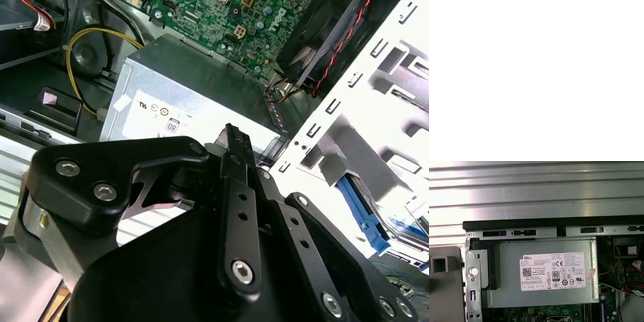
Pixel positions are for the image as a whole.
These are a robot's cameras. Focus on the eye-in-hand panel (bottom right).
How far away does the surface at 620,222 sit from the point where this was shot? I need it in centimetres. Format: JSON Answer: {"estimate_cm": 22.0}
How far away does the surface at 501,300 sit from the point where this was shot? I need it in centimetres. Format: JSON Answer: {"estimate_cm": 21.1}
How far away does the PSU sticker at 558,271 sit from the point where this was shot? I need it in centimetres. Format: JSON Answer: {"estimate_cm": 22.0}
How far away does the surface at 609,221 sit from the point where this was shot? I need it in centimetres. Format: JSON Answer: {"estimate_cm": 21.8}
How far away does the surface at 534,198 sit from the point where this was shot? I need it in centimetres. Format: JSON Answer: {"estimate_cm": 38.5}
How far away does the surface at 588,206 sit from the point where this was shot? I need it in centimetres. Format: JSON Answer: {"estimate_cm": 39.4}
